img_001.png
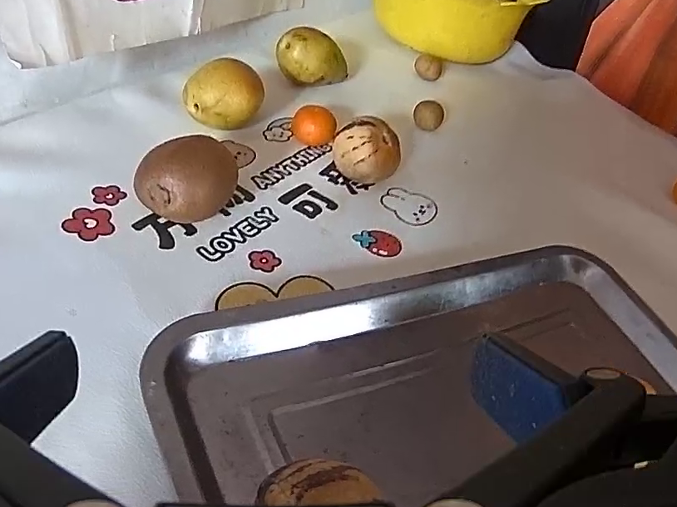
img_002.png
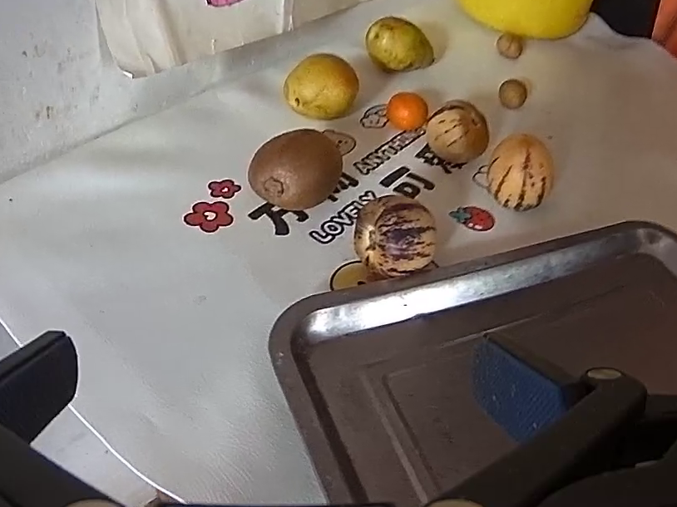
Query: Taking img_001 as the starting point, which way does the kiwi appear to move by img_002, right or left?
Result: Right
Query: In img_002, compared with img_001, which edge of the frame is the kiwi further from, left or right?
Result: Left
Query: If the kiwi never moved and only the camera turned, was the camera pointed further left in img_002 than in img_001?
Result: Yes
